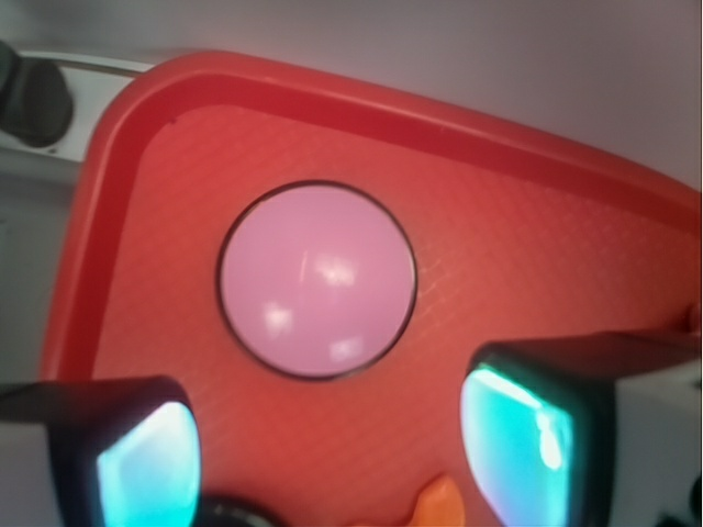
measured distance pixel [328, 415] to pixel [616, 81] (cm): 17.6
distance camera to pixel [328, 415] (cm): 16.3
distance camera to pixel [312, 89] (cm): 15.4
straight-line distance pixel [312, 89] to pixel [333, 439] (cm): 15.6
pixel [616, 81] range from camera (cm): 12.0
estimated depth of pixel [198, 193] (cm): 16.4
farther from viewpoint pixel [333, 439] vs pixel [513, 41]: pixel [333, 439]
